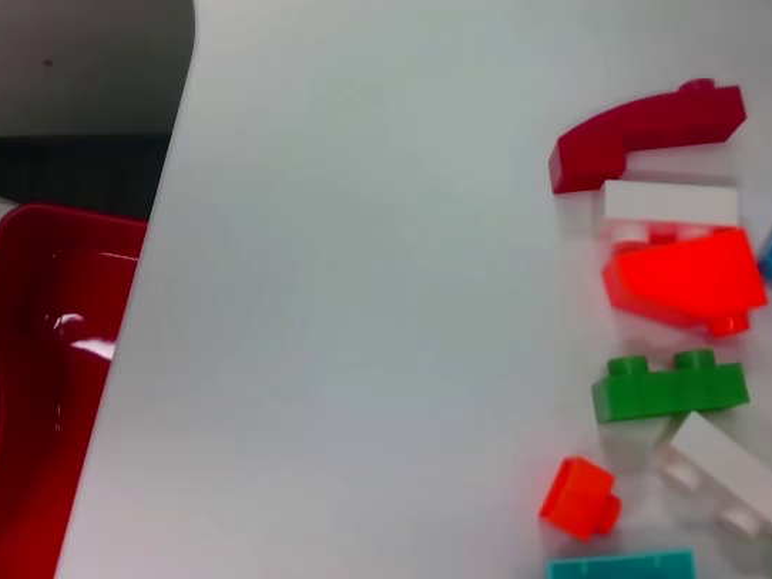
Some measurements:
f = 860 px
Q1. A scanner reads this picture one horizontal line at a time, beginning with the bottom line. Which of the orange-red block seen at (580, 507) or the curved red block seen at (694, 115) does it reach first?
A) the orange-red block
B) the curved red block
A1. A

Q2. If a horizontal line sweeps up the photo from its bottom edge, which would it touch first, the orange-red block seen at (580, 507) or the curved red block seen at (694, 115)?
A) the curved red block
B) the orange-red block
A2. B

